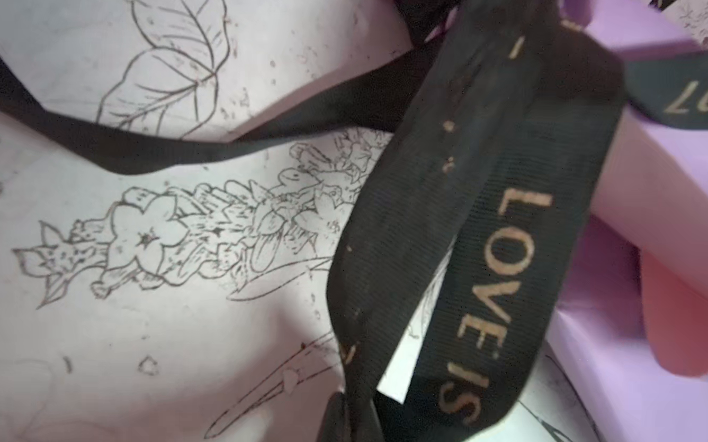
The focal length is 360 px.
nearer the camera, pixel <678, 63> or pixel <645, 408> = pixel <678, 63>
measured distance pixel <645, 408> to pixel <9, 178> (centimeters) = 18.7
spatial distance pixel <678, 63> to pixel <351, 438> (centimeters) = 11.7
